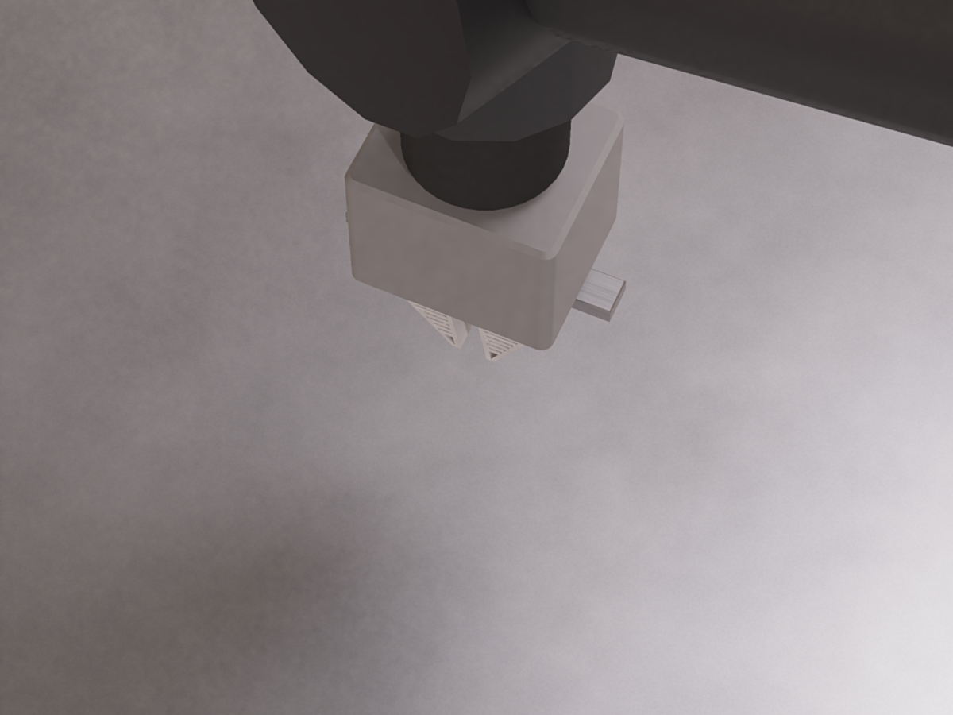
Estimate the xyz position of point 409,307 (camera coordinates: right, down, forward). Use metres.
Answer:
(-0.025, -0.018, 0.968)

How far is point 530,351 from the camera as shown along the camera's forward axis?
3.141 feet

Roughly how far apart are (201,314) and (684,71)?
1.267 ft

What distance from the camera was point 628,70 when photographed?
1.04 meters

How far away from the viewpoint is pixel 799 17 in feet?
1.81

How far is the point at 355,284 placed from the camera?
974 millimetres

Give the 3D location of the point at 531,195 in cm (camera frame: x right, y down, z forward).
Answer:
(1.6, -4.6, 75.6)

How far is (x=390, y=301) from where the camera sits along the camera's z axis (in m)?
0.97

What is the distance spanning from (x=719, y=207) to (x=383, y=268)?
236mm

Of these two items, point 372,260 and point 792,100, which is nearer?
point 792,100

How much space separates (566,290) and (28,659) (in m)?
0.23

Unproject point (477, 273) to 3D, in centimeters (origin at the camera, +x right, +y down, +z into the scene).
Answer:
(0.0, -2.5, 77.5)

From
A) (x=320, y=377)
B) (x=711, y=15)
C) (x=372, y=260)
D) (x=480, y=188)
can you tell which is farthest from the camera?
(x=320, y=377)

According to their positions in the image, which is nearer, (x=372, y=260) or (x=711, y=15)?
(x=711, y=15)

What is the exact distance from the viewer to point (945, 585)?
901mm

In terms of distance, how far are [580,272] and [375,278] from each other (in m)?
0.06

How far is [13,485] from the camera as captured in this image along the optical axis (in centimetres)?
92.2

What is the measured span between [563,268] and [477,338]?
0.633ft

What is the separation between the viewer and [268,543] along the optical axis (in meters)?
0.91

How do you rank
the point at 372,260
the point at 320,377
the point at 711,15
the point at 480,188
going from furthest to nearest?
the point at 320,377
the point at 372,260
the point at 480,188
the point at 711,15

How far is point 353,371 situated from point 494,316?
16.9 centimetres

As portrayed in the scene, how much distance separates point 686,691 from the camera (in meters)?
0.88
